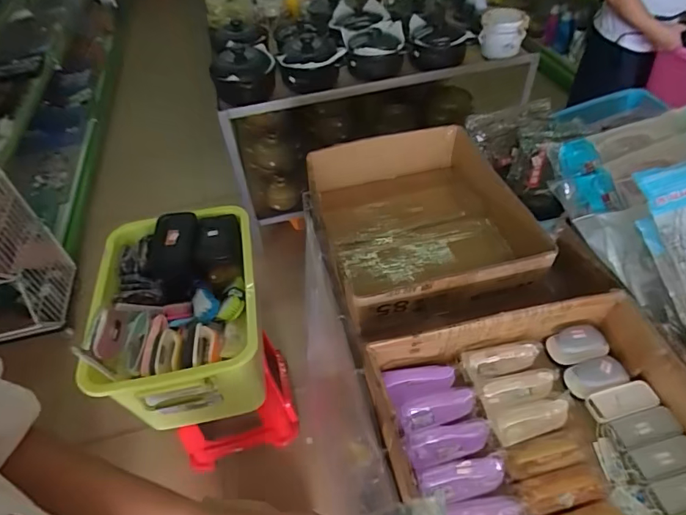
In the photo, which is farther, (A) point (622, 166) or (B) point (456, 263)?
(B) point (456, 263)

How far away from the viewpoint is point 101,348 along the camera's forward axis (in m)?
0.952

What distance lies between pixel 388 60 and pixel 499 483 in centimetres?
140.2

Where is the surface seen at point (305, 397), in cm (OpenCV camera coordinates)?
(-14.0, 51.4, 164.9)

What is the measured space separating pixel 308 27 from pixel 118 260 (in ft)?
3.824

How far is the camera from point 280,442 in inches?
61.05

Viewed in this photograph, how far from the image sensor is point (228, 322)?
102.9cm

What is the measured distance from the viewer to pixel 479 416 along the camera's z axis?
0.776m

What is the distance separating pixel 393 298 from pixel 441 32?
113.0 centimetres

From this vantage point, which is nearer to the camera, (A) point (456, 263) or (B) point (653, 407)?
(B) point (653, 407)

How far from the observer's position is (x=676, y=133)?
94.7 centimetres

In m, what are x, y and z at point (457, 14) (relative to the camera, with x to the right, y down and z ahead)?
(0.446, -0.948, 1.750)

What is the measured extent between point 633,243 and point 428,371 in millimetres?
454

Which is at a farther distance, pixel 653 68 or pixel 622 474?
pixel 653 68

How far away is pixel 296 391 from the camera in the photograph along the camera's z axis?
1679 millimetres

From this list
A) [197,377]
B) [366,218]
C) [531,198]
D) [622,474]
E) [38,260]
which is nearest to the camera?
[622,474]

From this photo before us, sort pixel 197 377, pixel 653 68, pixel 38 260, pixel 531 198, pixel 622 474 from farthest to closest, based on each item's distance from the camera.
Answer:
pixel 38 260 → pixel 653 68 → pixel 531 198 → pixel 197 377 → pixel 622 474

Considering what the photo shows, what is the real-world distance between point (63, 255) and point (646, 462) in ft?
7.123

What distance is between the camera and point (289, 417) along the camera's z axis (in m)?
1.525

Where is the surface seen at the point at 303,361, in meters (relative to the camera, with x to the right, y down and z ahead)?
(-0.150, 0.391, 1.689)

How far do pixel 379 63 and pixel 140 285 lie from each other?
3.663 ft

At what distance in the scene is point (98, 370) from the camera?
90.6 cm

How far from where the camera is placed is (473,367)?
0.822 meters
